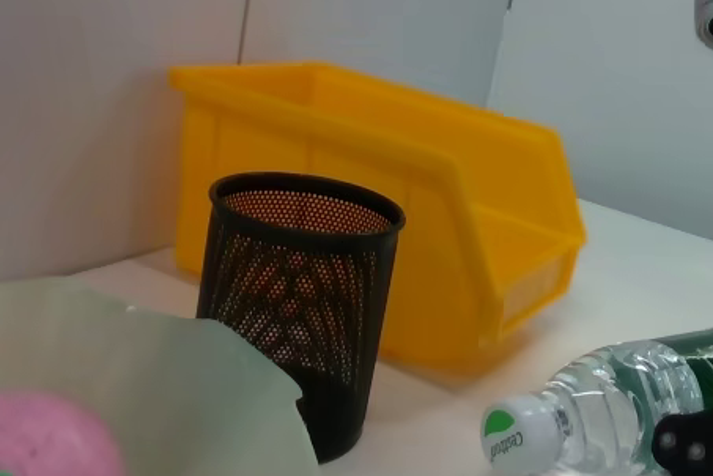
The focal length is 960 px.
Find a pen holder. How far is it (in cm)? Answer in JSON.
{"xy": [299, 286], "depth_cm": 37.7}
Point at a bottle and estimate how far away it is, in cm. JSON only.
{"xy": [613, 402], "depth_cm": 41.4}
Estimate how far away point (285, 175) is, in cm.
43.8
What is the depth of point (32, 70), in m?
0.471
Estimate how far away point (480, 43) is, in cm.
93.4
